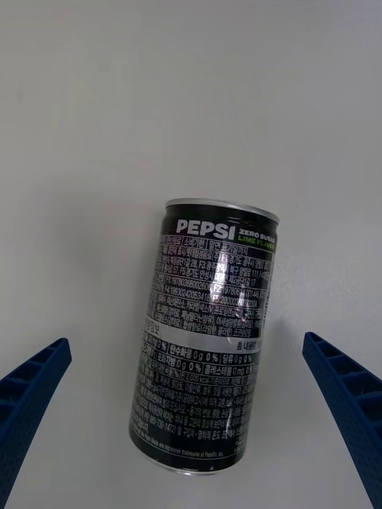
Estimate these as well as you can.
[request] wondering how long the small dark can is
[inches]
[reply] It comes to about 4.1 in.
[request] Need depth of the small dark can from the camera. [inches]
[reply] 4.7 in from the camera.
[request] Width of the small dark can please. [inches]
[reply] It measures about 2.0 in.
